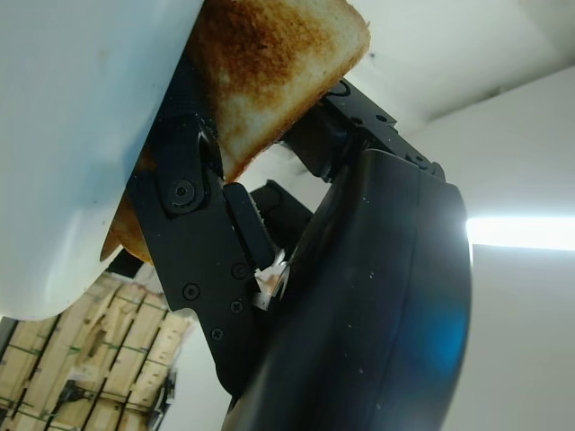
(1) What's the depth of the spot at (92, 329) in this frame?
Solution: The distance between the camera and the spot at (92, 329) comes out to 2.22 m.
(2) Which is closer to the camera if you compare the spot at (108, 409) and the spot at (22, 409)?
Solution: Checking the spot at (108, 409) against the spot at (22, 409), the one with less depth is the spot at (22, 409).
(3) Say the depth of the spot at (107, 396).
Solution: In camera coordinates, the spot at (107, 396) has a depth of 2.23 m.
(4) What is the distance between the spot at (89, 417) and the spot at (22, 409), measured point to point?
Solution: The vector from the spot at (89, 417) to the spot at (22, 409) has a length of 0.48 m.
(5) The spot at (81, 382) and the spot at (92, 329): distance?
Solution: The actual distance between the spot at (81, 382) and the spot at (92, 329) is close to 0.42 m.
